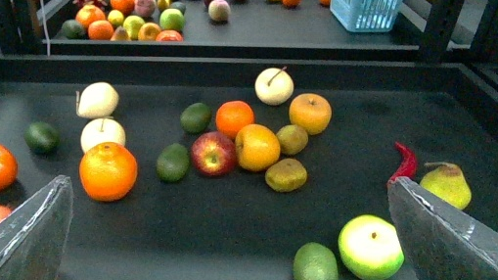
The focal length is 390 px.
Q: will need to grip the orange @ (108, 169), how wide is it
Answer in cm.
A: Roughly 9.4 centimetres.
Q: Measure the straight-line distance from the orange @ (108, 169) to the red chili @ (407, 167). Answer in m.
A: 0.526 metres
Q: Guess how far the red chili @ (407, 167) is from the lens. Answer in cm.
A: The red chili @ (407, 167) sits about 69.6 centimetres away.
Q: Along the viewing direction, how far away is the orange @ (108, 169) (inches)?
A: Close to 24.6 inches.
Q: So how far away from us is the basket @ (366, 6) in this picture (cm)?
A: Looks like 131.1 centimetres.
